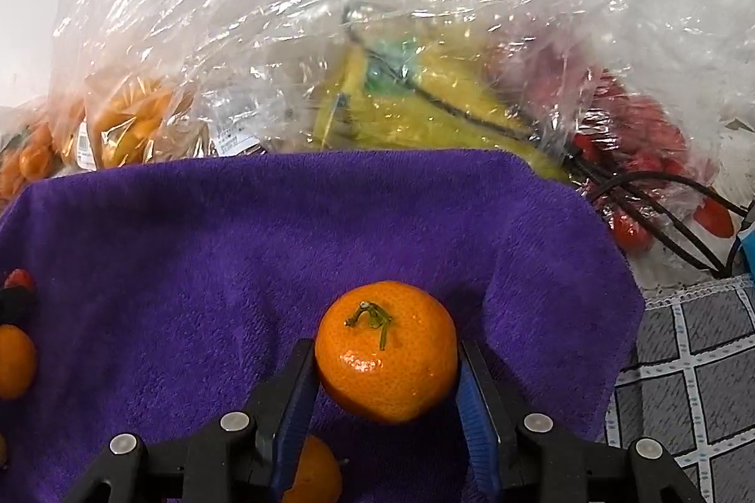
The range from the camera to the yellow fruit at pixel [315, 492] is 3.6 in.
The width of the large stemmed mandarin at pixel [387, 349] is 1.6 in.
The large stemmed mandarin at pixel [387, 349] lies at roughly 3.9 in from the camera.
